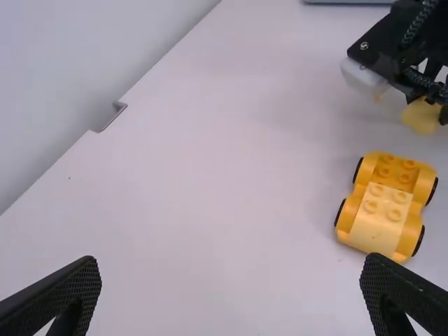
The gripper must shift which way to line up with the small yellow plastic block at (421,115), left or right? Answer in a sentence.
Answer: The side of the gripper that the small yellow plastic block at (421,115) is on is the right.
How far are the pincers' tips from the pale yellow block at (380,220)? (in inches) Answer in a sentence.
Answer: The pale yellow block at (380,220) is located 6.0 inches from the end effector's fingertips.
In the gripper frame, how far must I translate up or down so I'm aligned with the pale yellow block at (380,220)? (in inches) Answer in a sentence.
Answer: In the gripper's frame, the vertical correction needed to align with the pale yellow block at (380,220) is 1.9 inches down.
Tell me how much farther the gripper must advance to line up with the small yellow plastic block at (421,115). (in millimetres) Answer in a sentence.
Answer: The along-axis distance from the fingertips to the small yellow plastic block at (421,115) works out to 198 millimetres.
